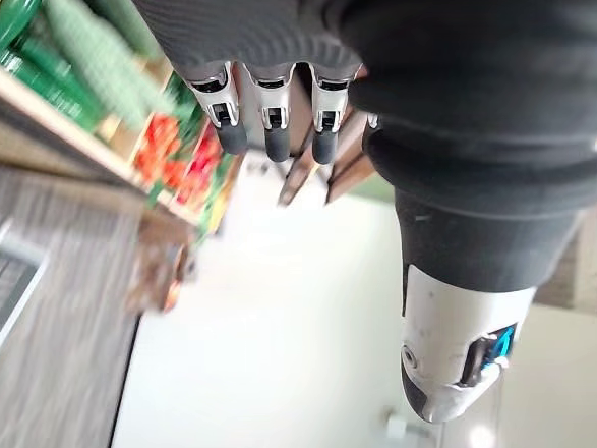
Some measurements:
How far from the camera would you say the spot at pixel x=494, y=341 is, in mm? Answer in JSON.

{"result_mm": 87}

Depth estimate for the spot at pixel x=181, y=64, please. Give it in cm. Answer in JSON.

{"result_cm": 10.3}

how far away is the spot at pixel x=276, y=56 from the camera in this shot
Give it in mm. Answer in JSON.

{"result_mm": 89}

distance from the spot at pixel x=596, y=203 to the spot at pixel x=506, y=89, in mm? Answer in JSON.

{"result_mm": 35}

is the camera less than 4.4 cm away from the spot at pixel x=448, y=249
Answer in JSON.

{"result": false}

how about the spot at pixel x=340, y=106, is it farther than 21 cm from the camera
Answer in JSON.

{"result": false}

